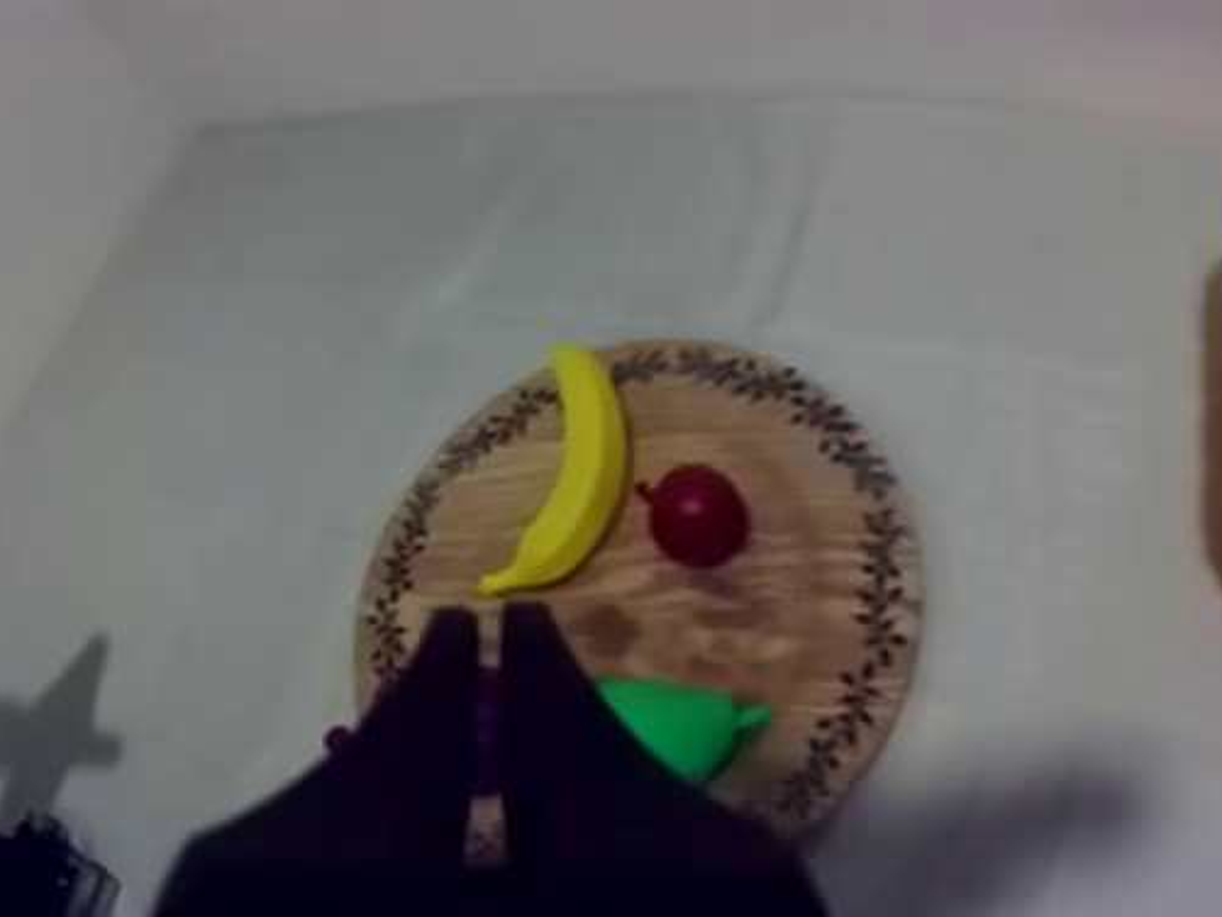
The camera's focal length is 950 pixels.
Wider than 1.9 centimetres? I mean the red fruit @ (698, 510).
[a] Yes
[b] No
a
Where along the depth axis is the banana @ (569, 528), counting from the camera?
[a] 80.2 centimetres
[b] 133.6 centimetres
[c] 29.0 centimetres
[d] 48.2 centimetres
d
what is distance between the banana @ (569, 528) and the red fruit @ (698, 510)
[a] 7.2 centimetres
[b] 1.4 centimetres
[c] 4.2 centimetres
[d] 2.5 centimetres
a
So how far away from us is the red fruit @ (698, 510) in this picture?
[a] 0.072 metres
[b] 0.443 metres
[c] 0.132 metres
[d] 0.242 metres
b
